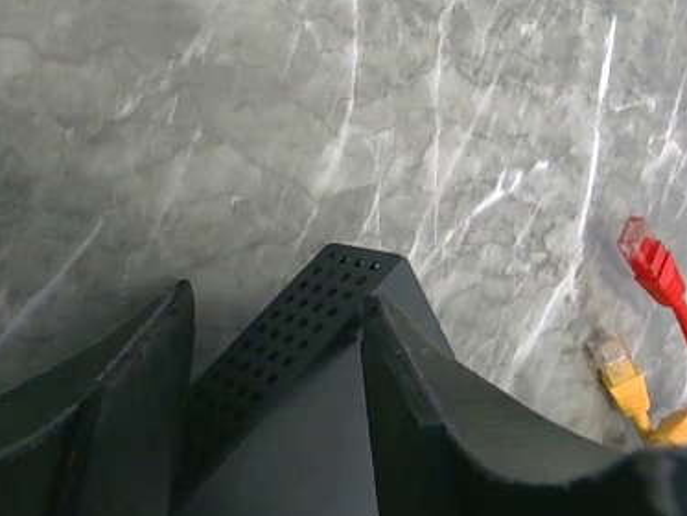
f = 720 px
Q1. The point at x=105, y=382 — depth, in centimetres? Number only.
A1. 9.3

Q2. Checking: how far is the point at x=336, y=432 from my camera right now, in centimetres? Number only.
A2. 15.2

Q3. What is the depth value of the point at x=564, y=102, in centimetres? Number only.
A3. 24.4

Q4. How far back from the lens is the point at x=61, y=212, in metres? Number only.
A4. 0.133

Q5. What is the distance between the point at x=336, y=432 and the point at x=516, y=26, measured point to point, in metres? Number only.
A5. 0.139

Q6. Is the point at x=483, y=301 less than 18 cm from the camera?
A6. Nope

